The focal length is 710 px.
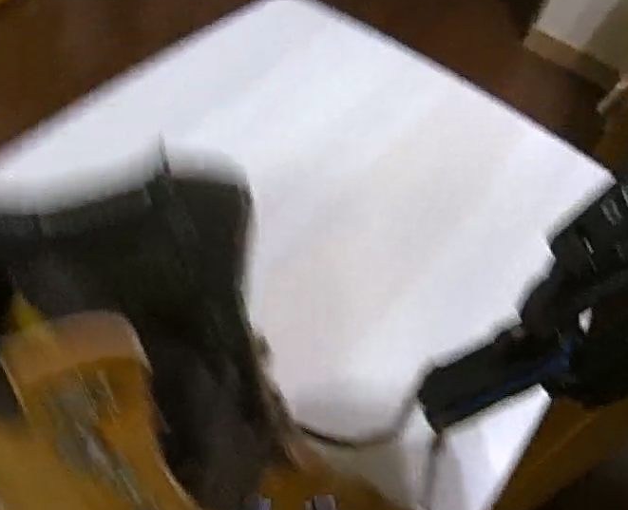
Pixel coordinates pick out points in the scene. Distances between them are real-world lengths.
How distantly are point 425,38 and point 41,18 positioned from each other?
1009mm

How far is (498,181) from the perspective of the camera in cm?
57.0

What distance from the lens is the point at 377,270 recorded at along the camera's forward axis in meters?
0.488

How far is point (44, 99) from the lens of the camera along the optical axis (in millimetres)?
1467

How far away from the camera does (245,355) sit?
263 millimetres

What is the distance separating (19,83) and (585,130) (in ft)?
4.590

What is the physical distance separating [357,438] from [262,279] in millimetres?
123

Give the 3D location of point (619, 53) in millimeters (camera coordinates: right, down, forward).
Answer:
(863, -589, 1840)

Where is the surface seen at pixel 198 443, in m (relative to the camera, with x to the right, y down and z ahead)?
(-0.044, 0.070, 0.259)

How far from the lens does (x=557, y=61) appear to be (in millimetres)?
1959

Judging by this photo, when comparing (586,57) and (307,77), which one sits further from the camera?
(586,57)

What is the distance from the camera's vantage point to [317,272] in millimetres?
477

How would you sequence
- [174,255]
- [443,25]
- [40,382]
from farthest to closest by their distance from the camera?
[443,25], [174,255], [40,382]

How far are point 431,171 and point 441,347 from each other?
163 millimetres

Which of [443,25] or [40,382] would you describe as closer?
[40,382]

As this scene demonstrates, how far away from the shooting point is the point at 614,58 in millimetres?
1862

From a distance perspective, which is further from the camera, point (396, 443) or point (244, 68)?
point (244, 68)

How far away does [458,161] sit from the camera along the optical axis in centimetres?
57.4

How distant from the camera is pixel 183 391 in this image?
261 mm

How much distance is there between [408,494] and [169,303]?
20.9 cm

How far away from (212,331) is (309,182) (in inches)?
11.27

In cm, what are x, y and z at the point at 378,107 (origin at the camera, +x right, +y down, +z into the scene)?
(5.5, -12.6, 59.9)

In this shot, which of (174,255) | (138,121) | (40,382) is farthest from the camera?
(138,121)
